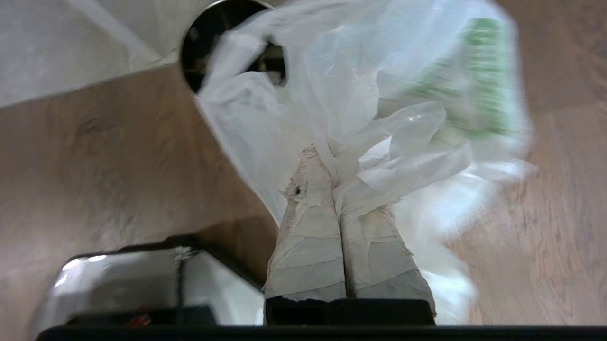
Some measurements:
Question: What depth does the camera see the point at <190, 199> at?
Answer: approx. 78cm

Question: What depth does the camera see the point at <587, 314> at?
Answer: approx. 73cm

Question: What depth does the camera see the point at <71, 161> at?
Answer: approx. 81cm

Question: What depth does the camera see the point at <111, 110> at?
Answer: approx. 82cm

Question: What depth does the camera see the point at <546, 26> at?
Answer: approx. 77cm

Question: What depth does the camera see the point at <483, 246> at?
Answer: approx. 75cm

